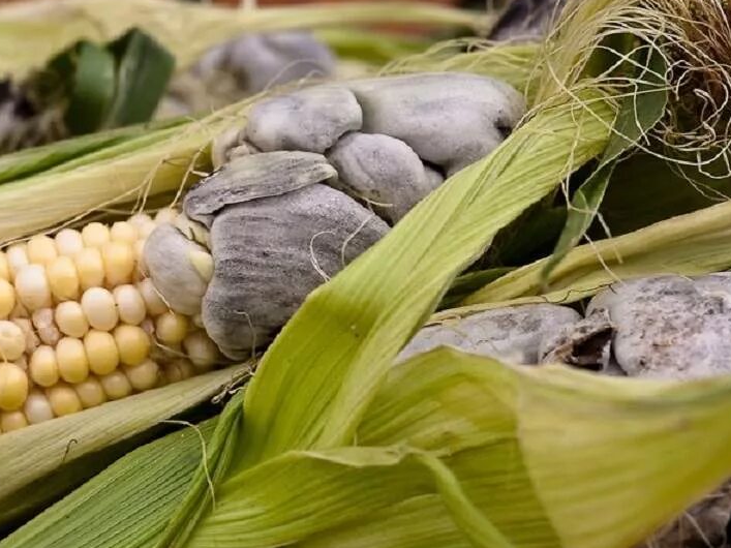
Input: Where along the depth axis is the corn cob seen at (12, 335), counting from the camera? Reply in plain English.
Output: From the lens, the corn cob seen at (12, 335) is about 47.3cm away.
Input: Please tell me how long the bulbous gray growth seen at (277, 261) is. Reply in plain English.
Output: At full length, the bulbous gray growth seen at (277, 261) measures close to 4.4cm.
